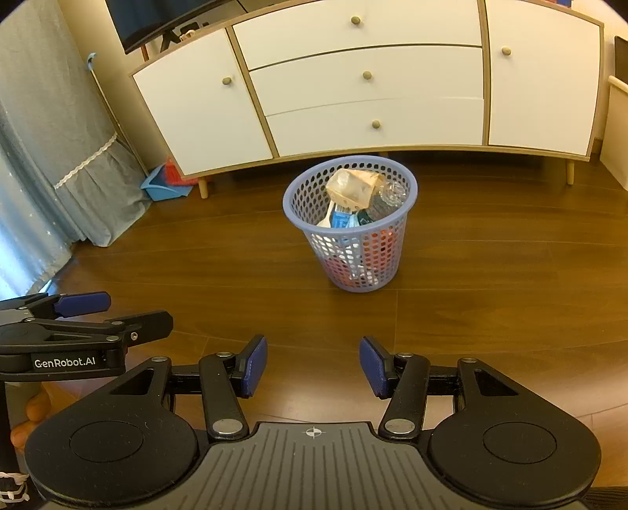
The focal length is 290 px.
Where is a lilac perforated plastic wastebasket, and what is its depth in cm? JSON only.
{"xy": [358, 259], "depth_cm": 46.6}
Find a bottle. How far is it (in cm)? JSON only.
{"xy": [391, 195], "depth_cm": 45.3}
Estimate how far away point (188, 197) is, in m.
1.11
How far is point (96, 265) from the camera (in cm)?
102.8
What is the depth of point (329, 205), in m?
0.52
